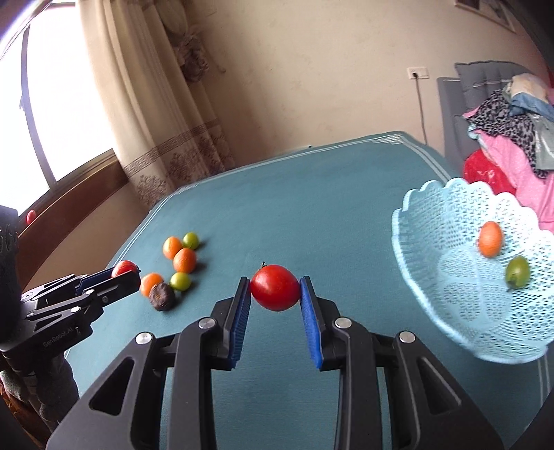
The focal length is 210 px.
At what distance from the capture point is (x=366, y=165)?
393 millimetres

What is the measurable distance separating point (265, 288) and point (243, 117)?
1542 millimetres

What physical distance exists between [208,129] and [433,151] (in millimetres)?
1383

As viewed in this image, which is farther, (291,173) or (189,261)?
(291,173)

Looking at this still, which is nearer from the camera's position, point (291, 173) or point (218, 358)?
point (218, 358)

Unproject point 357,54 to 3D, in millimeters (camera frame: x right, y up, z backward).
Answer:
(555, 1175, -1001)

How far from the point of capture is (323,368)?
6.5cm

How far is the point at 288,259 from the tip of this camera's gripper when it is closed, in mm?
142

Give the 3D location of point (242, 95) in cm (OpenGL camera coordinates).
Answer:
(-23.2, 94.7, -128.8)

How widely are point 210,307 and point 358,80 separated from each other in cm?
155.2

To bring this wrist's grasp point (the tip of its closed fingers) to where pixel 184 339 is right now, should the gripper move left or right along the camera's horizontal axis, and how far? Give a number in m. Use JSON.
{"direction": "left", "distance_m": 0.036}

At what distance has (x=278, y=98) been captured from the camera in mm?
1282

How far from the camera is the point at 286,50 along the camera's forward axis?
1.06 m

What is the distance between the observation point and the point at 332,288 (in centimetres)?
21.4

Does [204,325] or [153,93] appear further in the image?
[153,93]

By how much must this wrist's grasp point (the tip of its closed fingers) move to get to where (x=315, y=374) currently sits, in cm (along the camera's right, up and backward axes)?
(3.4, -8.7, -1.9)

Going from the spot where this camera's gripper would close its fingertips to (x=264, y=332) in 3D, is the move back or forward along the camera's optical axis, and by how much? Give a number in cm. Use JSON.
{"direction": "forward", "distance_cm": 6.9}

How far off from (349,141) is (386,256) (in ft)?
1.40

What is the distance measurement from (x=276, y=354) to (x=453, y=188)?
263mm

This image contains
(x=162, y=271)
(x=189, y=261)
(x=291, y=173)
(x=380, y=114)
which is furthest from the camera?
(x=380, y=114)

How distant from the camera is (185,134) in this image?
3.030 feet

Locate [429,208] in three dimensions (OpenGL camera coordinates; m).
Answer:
(0.165, 0.021, -0.184)

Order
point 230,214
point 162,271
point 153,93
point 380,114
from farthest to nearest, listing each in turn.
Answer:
point 380,114, point 153,93, point 230,214, point 162,271

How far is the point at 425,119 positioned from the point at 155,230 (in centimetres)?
179.1

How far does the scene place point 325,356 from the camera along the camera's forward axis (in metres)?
0.07

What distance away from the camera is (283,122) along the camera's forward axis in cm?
138.3

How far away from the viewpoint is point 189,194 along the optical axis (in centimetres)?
58.4
